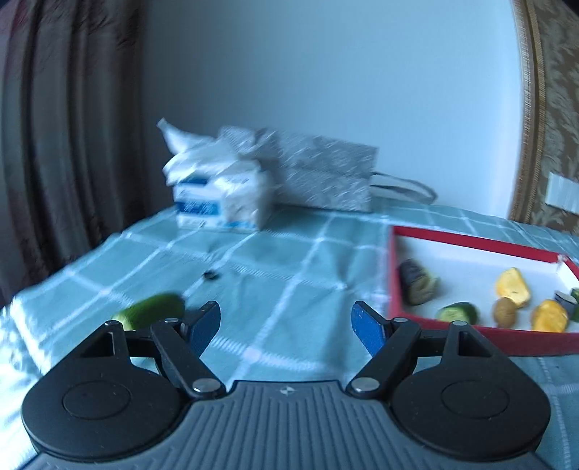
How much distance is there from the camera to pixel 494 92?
1.613 ft

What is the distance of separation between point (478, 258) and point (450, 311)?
0.176 meters

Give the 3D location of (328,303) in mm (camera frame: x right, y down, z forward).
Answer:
(38, 57, 242)

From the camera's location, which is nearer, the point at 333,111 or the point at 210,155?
the point at 210,155

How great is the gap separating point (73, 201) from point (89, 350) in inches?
27.99

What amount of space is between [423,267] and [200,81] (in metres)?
0.843

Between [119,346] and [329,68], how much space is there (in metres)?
0.770

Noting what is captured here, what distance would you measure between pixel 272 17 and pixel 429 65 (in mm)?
467

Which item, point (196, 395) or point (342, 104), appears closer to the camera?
point (196, 395)

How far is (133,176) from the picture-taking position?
0.880 meters

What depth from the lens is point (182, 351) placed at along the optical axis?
0.241 ft

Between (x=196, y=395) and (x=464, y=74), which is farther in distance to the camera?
(x=464, y=74)

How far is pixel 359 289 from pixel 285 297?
0.243 feet

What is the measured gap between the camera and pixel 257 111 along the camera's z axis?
2.406 ft

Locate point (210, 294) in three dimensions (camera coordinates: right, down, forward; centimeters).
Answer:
(-7.4, 5.1, 25.1)

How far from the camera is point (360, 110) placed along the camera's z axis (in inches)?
25.60

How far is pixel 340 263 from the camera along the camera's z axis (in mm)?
306

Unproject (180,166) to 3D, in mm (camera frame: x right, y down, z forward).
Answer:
(-156, -111, 368)

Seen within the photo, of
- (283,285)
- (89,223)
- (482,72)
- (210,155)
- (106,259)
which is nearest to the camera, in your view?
(283,285)

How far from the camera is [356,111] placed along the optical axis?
2.146 ft

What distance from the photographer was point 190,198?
14.57 inches

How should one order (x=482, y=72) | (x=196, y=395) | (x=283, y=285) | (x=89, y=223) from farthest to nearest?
(x=89, y=223) > (x=482, y=72) > (x=283, y=285) > (x=196, y=395)

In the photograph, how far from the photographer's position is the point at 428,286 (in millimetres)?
224
